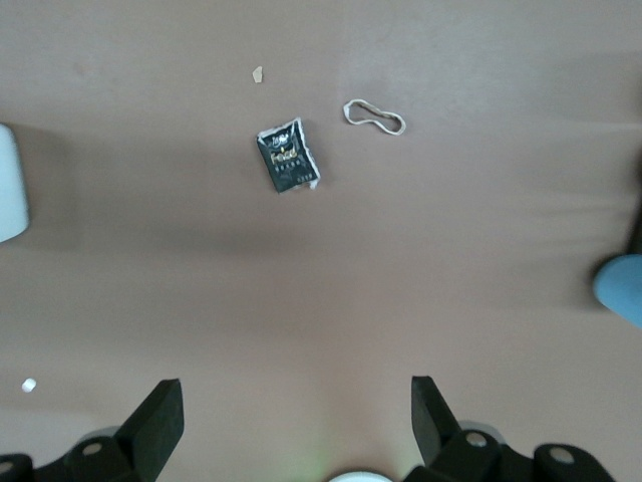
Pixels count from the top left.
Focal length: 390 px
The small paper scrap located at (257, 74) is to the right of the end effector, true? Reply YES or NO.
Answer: NO
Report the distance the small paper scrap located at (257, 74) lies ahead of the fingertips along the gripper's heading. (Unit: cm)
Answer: 30.4 centimeters
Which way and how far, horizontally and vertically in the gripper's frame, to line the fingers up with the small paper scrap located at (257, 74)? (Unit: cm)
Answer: 6.2 centimeters to the left, then 21.7 centimeters up
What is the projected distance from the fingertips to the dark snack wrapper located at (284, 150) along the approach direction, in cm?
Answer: 28.7 centimeters
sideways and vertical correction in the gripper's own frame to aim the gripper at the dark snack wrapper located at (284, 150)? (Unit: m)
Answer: 0.030 meters to the left, then 0.131 meters up
